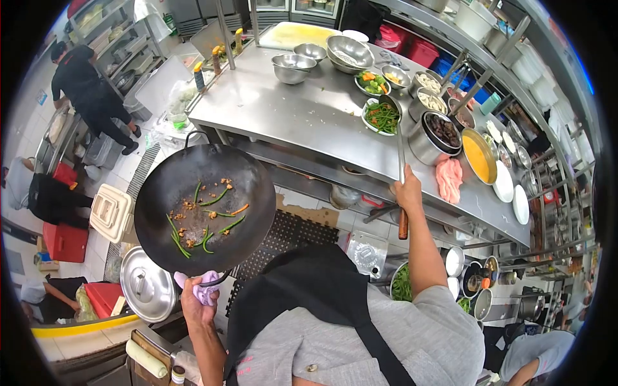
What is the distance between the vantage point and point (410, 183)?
1.500ft

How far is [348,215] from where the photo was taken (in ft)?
4.64

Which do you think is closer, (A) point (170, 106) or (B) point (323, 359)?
(B) point (323, 359)

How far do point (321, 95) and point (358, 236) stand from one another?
0.73m

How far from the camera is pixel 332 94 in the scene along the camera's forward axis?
2.296 ft

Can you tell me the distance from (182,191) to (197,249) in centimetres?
22.6

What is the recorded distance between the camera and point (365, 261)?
3.254 ft

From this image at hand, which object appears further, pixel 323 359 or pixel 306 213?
pixel 306 213

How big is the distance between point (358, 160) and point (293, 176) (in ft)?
2.22

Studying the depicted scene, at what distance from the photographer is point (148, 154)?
1420 mm

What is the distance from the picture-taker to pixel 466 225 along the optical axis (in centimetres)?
89.7

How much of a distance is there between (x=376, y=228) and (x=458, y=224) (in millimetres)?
606

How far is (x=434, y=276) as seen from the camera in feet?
1.13

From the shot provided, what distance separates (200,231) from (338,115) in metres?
0.61

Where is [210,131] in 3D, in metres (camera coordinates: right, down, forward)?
(-0.450, -0.313, 0.823)

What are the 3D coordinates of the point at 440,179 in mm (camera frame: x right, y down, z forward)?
(491, -65, 599)

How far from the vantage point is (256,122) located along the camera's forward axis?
0.65 m

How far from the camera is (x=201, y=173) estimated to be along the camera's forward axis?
2.062 ft

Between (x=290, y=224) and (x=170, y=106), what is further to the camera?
(x=290, y=224)

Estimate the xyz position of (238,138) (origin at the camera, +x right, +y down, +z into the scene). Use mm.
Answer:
(-340, -301, 940)

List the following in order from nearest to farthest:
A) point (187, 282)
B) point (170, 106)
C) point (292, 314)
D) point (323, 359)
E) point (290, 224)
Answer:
point (323, 359), point (292, 314), point (187, 282), point (170, 106), point (290, 224)

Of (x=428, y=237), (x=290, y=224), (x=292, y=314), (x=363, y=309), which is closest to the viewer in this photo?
(x=363, y=309)

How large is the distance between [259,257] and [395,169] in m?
1.04
